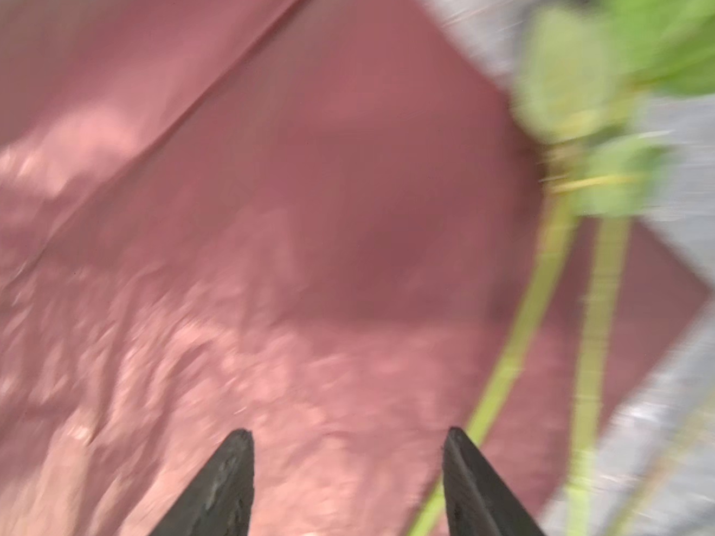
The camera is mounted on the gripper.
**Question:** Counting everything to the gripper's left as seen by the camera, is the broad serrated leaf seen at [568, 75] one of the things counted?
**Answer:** No.

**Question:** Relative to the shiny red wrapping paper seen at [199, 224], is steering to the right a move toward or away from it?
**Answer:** Away from.

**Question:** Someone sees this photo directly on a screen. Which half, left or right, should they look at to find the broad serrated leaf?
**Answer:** Right.

